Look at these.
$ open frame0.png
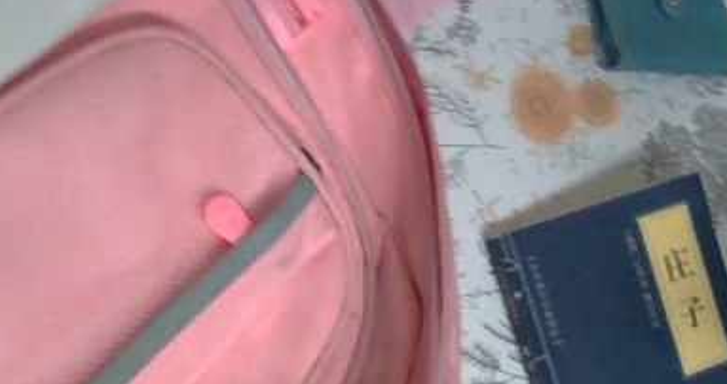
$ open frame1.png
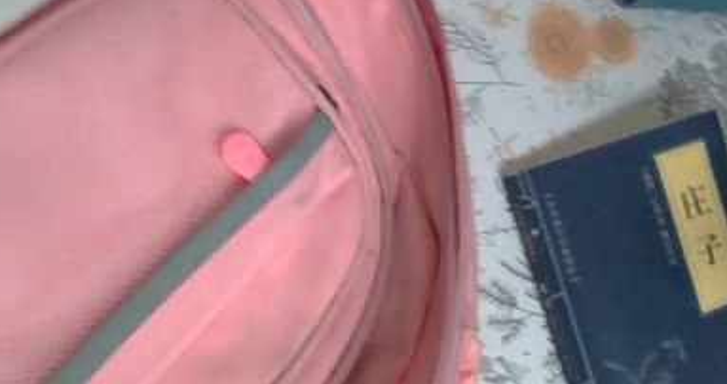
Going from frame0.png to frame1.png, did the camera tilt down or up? Down
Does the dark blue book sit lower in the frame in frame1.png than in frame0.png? No
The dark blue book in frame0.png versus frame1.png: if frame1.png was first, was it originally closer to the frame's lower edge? No
